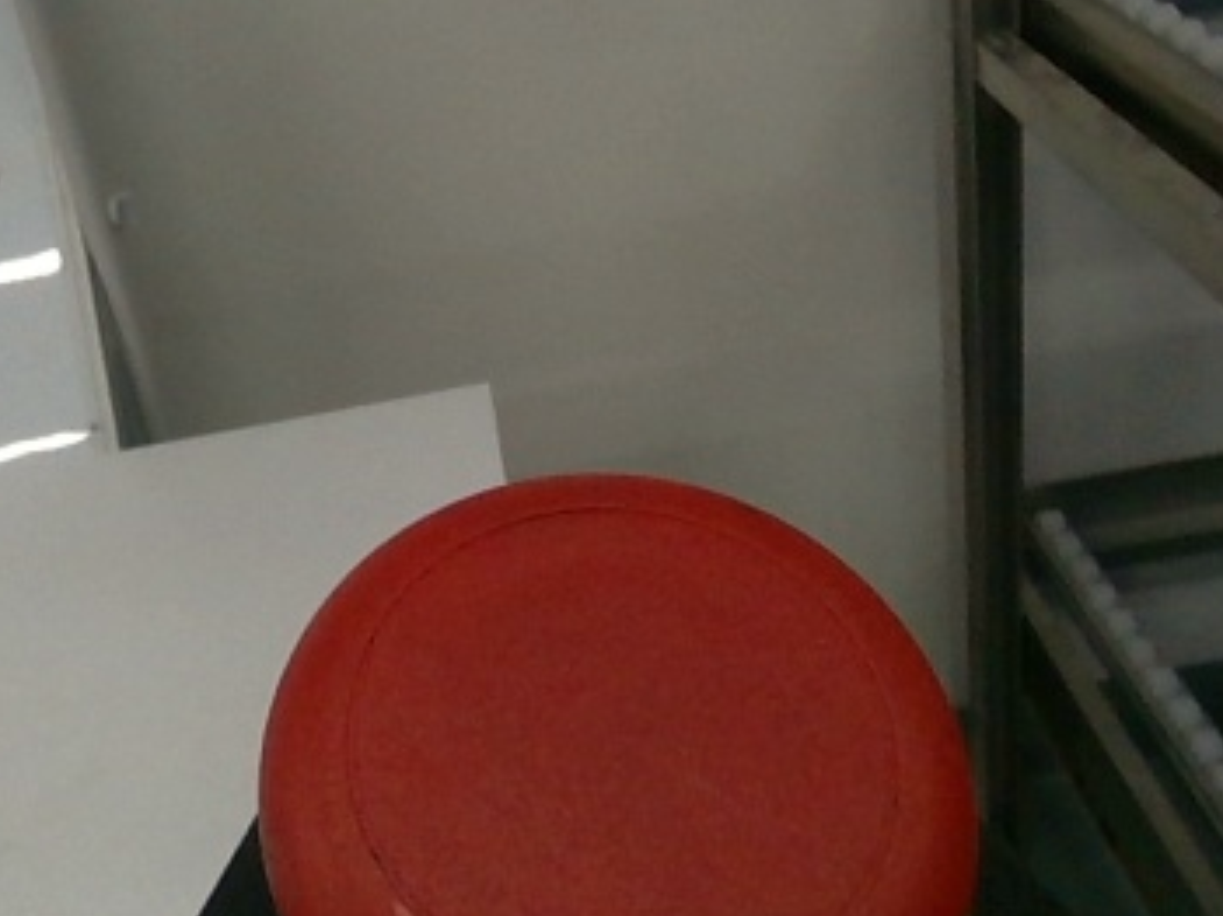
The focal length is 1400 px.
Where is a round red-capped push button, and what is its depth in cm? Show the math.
Pixel: (620, 791)
Edges: (263, 818), (973, 818)
Span in pixels = 973 - 263 = 710 px
Real span ≈ 3.5 cm
Depth = focal length · real span / span in pixels = 1400 · 3.5 / 710 = 6.9 cm
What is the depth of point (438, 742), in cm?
7.0
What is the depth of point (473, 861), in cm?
6.7
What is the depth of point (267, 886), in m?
0.07
